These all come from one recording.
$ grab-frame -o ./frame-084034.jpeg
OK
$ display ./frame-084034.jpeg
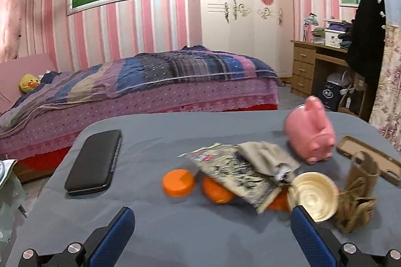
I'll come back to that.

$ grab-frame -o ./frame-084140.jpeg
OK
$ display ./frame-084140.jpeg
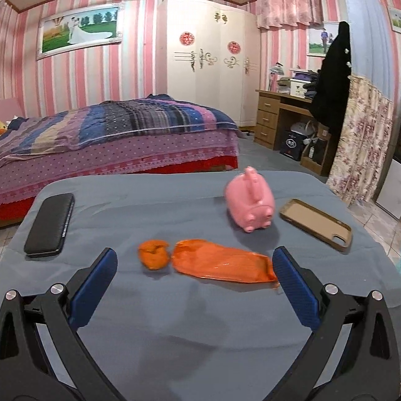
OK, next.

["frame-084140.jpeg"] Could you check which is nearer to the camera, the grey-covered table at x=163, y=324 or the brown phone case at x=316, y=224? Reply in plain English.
It looks like the grey-covered table is nearer.
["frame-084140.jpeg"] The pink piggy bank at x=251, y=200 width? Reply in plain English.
It's about 7.7 centimetres across.
